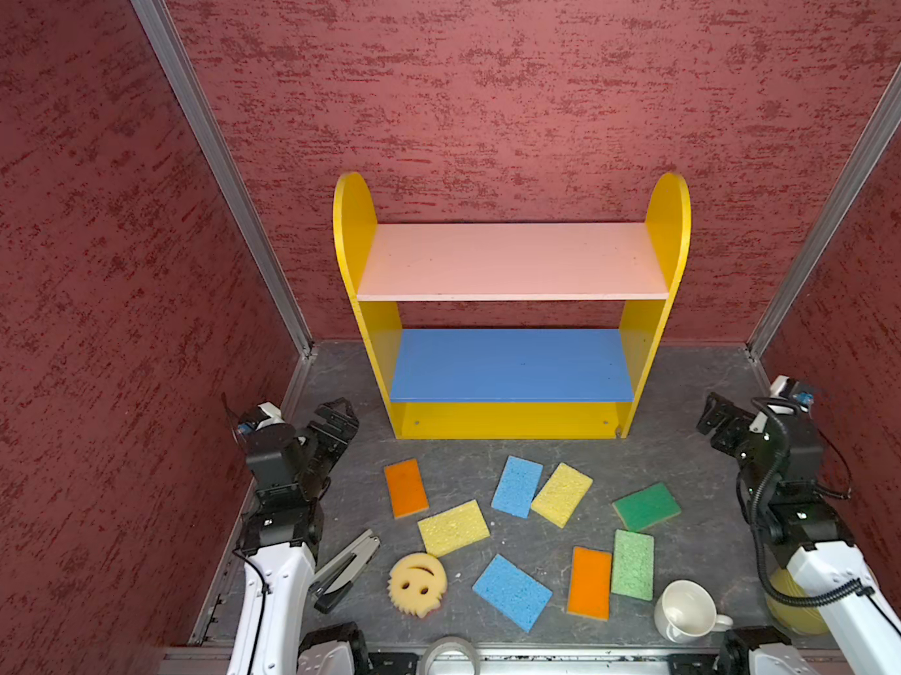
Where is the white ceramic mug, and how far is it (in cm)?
(683, 608), 81.7 cm
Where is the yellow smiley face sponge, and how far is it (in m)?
(420, 575), 0.827 m
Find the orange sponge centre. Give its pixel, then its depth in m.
(590, 576), 0.850 m
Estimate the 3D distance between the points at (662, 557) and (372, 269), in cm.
73.2
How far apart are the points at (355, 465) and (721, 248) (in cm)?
93.4
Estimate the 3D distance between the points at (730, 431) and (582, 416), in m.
0.415
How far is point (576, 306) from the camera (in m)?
1.176
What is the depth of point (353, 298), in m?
0.741
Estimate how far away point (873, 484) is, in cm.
87.5
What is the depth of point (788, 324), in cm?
115.9
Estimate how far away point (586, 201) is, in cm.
96.4
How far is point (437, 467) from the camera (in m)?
1.005
